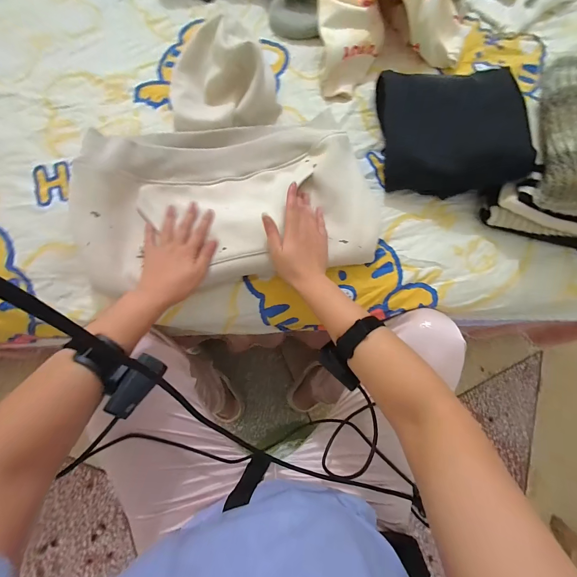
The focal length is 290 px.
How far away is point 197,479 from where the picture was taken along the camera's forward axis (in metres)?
0.43

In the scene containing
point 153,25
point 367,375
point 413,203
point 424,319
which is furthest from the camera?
point 153,25

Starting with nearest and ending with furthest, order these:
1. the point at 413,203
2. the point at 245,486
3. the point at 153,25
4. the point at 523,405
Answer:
the point at 245,486, the point at 413,203, the point at 153,25, the point at 523,405

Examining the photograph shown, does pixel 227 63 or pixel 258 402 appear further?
pixel 258 402

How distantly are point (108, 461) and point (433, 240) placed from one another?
1.981ft

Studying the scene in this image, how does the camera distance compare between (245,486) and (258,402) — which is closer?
(245,486)

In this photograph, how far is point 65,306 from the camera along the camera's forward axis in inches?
17.79

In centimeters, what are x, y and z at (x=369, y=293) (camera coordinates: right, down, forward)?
(13.6, 0.8, 48.6)

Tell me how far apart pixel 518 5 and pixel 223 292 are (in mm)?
932

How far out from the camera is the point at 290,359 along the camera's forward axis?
2.823 ft

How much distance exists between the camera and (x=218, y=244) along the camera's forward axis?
17.21 inches

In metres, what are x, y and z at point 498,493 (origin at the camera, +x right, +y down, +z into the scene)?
(0.160, 0.156, 0.221)

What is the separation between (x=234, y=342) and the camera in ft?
2.26

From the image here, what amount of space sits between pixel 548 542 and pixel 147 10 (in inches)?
40.65

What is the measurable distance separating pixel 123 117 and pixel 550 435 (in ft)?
4.58

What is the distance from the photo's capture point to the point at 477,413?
83.5 cm

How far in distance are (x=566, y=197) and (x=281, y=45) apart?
0.61 metres

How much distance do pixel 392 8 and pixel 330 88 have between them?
0.26 meters

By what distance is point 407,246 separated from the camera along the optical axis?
0.50 metres

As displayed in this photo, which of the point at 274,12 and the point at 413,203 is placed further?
the point at 274,12

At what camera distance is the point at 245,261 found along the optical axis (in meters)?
0.44

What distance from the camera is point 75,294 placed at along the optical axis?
45.4 centimetres

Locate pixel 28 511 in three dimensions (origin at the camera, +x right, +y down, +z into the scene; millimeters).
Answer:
(-217, 187, 246)
